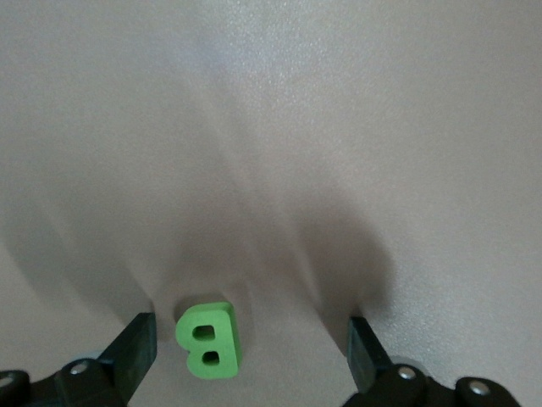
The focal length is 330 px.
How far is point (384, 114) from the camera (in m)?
0.129
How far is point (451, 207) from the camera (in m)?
0.133
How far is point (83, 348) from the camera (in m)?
0.151
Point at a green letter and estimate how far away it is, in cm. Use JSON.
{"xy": [207, 326], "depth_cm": 14.4}
